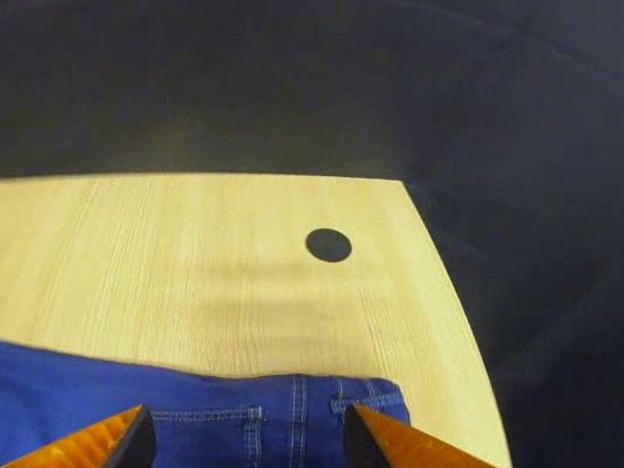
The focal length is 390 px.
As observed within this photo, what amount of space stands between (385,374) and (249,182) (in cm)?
35.7

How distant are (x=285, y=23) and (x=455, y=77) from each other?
0.218m

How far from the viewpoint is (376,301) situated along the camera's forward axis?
43.9cm

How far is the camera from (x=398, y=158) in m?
0.531

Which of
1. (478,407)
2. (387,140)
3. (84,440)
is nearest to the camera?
(84,440)

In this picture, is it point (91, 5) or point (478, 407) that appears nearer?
point (91, 5)

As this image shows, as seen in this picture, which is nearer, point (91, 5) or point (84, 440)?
point (84, 440)

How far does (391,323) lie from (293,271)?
136mm

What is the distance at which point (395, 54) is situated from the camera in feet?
1.250

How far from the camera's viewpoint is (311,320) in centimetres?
40.0

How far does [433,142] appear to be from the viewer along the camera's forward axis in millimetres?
503

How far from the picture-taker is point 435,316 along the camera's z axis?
0.440 metres

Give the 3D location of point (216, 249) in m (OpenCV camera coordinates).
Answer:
(-0.117, 0.022, 0.456)

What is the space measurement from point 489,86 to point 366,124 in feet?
0.592

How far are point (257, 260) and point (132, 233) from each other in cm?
16.8

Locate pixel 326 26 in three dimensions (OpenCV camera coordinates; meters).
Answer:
(0.026, -0.244, 0.339)

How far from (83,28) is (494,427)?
0.627 metres

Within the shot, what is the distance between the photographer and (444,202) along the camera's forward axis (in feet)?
1.909

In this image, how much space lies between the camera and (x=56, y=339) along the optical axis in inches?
12.12

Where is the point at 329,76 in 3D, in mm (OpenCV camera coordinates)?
(26, -205, 402)

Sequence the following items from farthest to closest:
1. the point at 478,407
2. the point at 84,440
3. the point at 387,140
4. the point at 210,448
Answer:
the point at 387,140 → the point at 478,407 → the point at 210,448 → the point at 84,440

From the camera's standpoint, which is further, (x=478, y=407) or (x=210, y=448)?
(x=478, y=407)

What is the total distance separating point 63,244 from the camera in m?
0.410
